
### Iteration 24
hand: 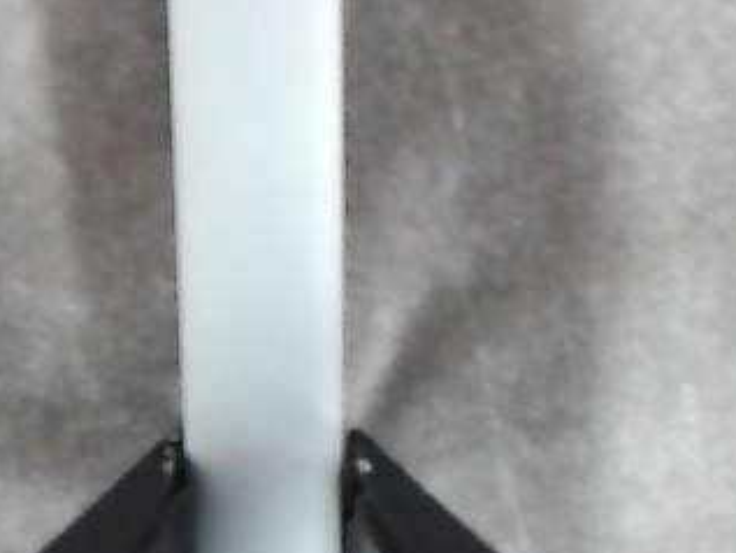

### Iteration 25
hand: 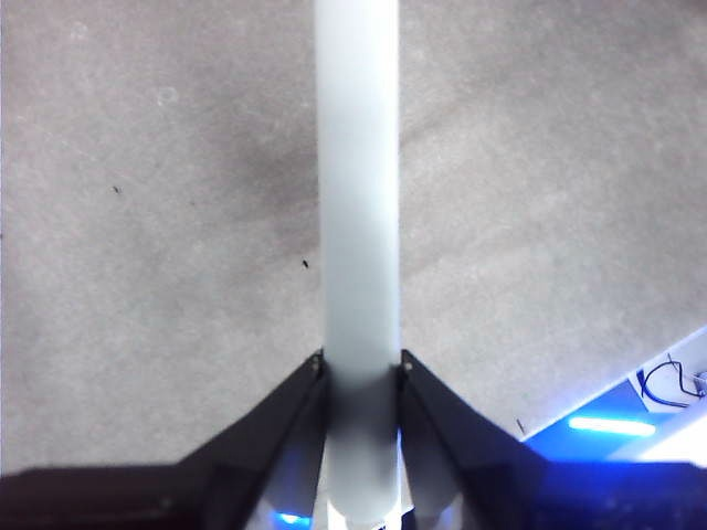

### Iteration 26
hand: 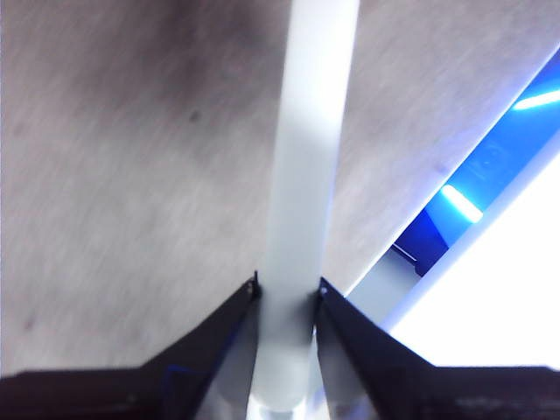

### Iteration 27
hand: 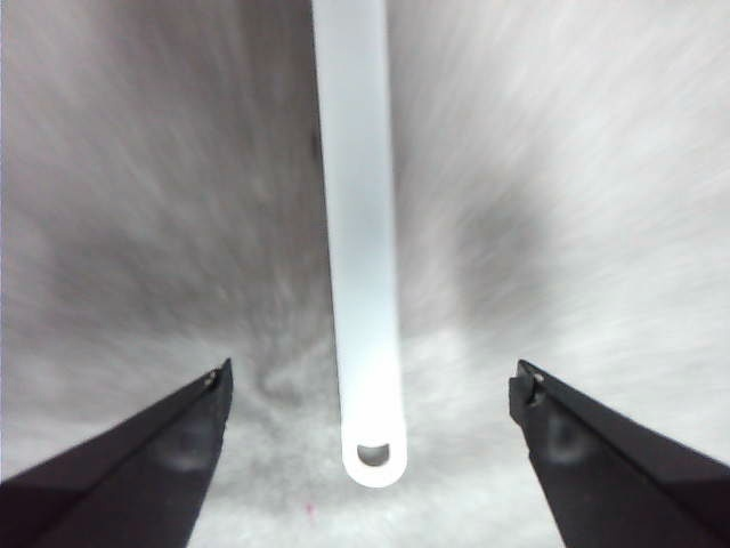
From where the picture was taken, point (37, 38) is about 14 cm away.
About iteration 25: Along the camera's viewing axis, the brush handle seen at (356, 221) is 11 cm out.
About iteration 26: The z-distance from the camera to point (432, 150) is 24 cm.
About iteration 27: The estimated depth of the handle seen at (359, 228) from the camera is 15 cm.
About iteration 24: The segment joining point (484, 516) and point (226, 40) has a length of 7 cm.
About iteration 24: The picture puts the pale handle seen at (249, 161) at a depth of 11 cm.
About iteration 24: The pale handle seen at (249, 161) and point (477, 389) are 5 cm apart.
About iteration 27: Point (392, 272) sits 16 cm from the camera.
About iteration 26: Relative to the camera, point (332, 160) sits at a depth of 11 cm.
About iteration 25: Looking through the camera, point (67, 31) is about 32 cm away.
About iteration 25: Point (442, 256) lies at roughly 30 cm from the camera.
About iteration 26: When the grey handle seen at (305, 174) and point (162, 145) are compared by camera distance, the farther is point (162, 145).
